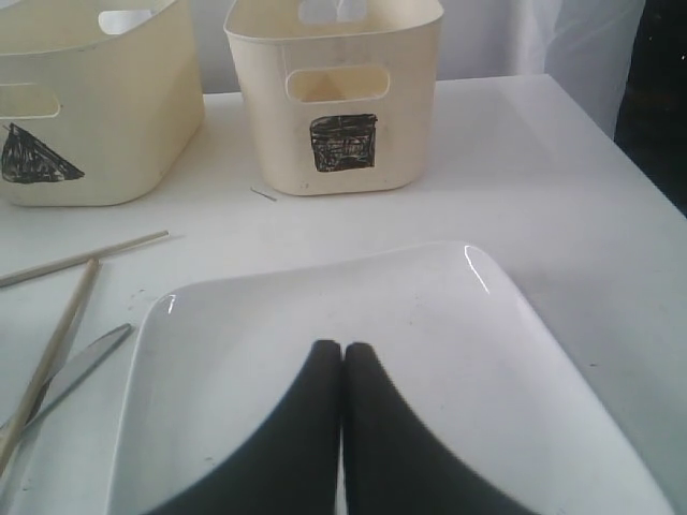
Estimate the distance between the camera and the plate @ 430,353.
33.2cm

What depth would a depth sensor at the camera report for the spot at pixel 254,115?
44.8cm

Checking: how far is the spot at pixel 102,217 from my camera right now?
49.1cm

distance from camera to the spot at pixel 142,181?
50.9cm

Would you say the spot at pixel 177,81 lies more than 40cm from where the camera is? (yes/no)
yes

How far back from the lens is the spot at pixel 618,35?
75.9cm

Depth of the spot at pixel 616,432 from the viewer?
26.9cm

